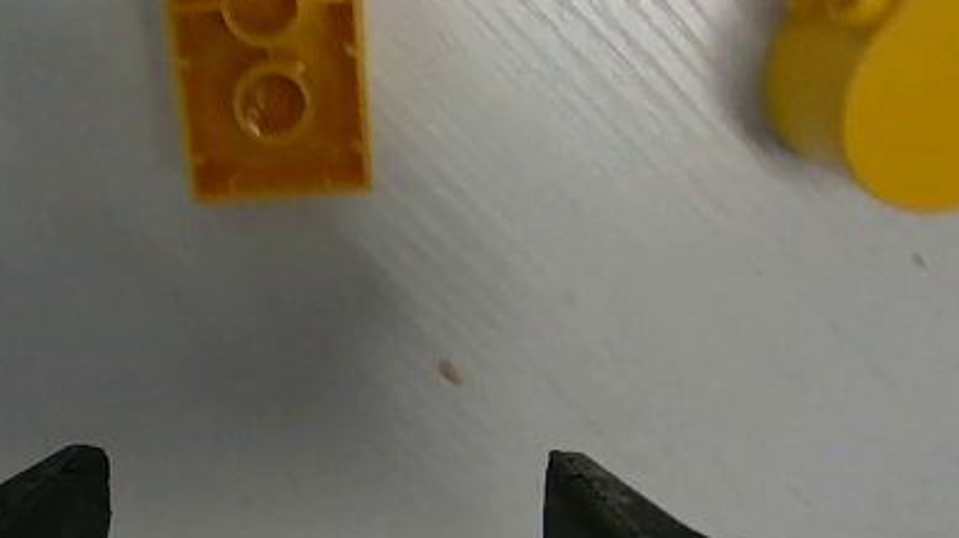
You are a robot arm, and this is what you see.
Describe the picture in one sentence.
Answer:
A close-up from above shows an upturned orange-yellow toy brick and a rounded yellow piece on a pale surface, with two dark gripper tips at the bottom edge.
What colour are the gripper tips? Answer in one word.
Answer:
Black
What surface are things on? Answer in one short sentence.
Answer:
They are on a pale, whitish-grey surface with fine streaks.
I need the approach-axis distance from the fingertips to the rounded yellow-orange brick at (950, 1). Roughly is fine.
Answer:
57 mm
